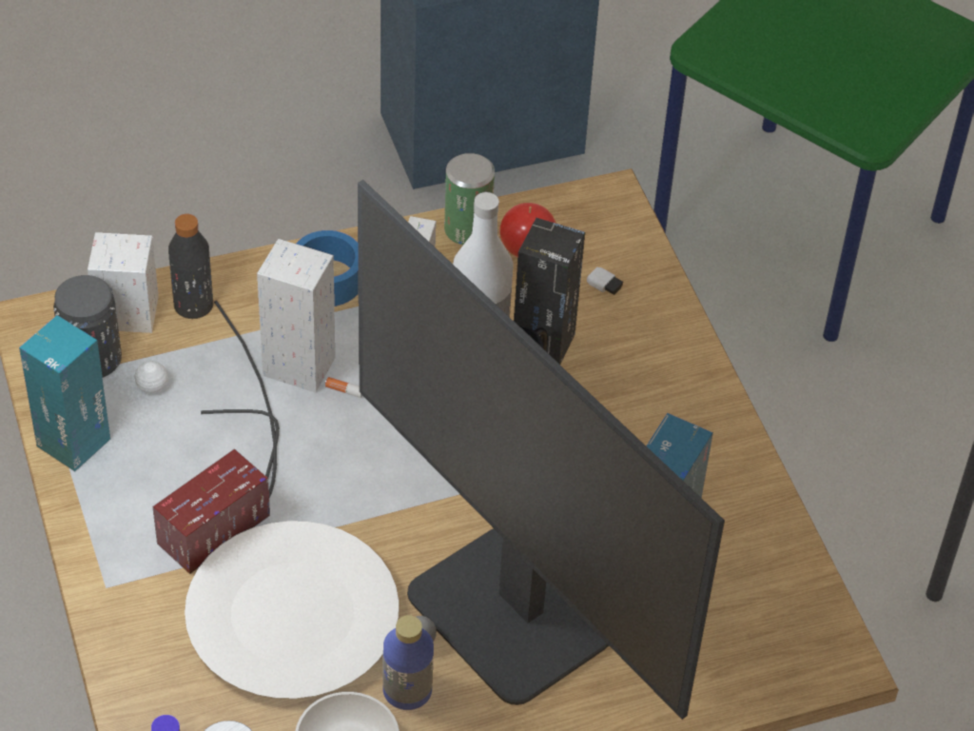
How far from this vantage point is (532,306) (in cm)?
303.7

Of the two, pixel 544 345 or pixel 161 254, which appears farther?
pixel 161 254

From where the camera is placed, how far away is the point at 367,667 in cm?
277.7

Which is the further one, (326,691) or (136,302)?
(136,302)

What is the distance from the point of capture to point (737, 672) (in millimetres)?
2812

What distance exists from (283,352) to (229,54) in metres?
1.724

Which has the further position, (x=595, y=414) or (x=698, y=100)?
(x=698, y=100)

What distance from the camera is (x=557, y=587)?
2.691 metres

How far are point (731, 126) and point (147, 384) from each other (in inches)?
72.46

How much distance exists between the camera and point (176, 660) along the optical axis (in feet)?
9.166

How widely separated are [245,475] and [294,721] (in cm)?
31.9

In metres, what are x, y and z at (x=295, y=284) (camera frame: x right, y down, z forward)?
(-0.239, -0.101, 2.919)

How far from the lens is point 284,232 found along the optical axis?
4320mm

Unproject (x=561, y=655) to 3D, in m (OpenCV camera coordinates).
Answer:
(0.090, 0.347, 2.806)

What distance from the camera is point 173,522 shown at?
2826mm

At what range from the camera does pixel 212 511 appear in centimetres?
283.9

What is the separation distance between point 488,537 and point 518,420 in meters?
0.385
